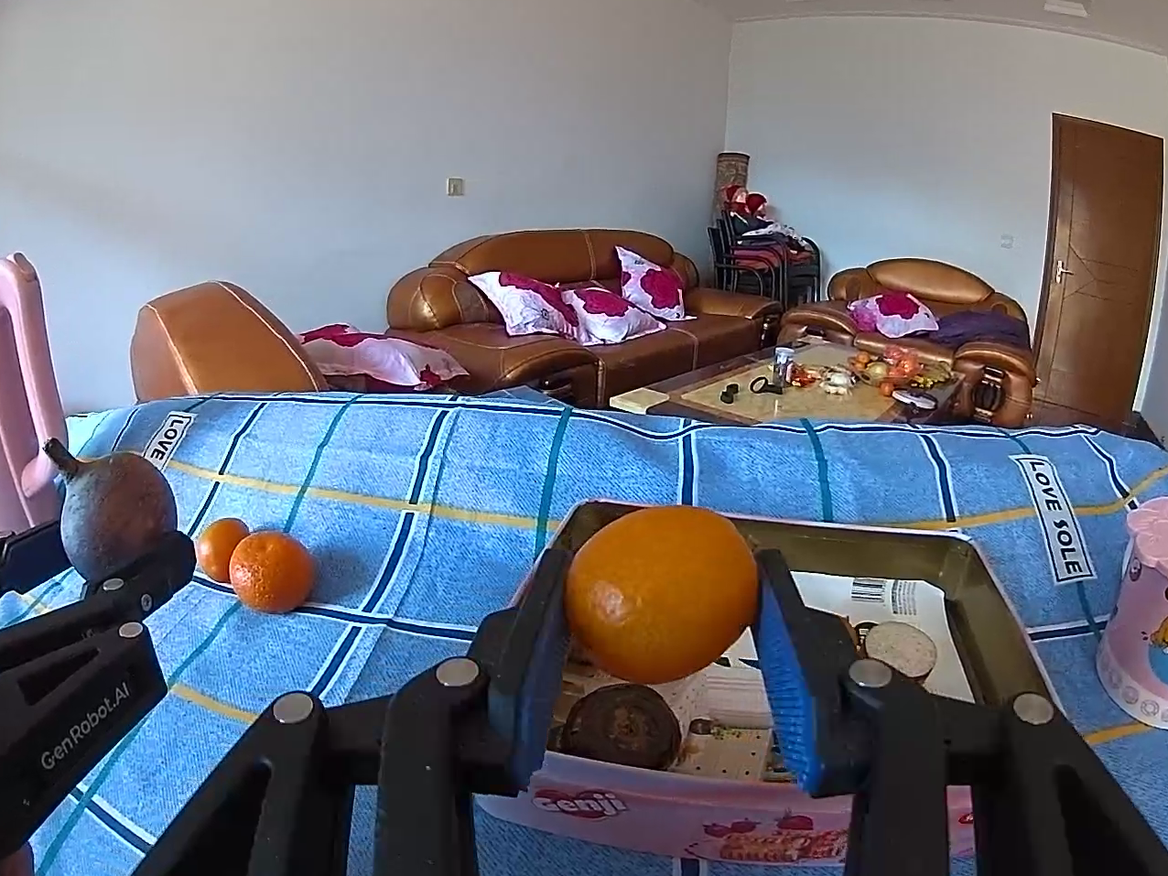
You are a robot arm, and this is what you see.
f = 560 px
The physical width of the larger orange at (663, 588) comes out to 4 cm.
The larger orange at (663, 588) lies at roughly 10 cm from the camera.
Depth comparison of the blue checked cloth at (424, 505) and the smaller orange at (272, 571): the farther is the blue checked cloth.
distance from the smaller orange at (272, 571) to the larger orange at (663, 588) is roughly 22 cm
